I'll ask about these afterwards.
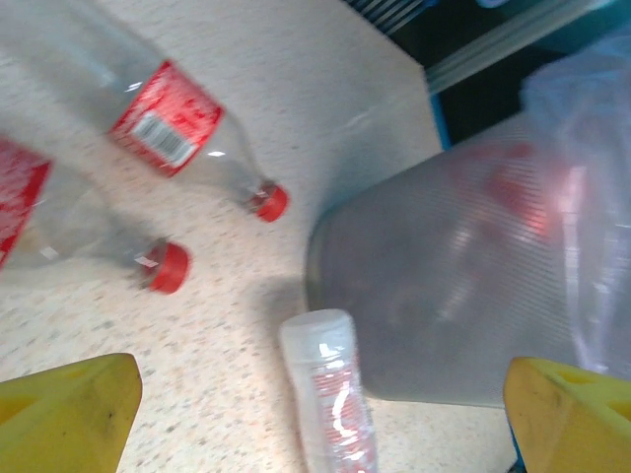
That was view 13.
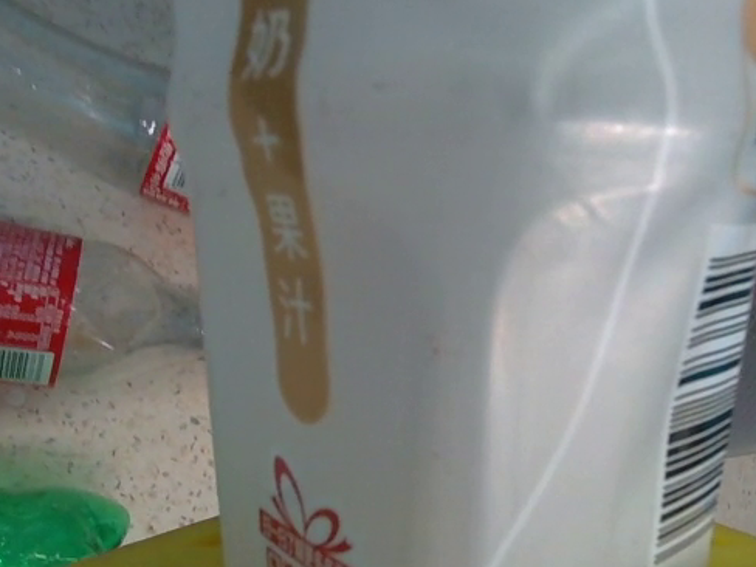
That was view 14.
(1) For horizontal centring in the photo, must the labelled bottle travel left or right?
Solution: right
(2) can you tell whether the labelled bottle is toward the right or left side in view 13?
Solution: left
